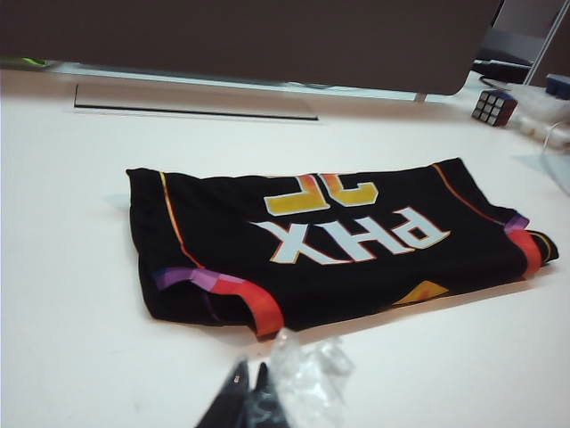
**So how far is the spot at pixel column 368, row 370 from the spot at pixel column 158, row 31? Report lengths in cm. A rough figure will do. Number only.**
59

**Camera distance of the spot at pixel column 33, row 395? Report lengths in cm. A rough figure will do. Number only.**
23

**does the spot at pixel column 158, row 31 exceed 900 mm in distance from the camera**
no

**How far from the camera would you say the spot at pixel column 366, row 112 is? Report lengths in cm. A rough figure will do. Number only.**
78

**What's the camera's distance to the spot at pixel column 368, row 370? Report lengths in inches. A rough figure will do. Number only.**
11

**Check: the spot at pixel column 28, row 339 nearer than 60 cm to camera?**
yes

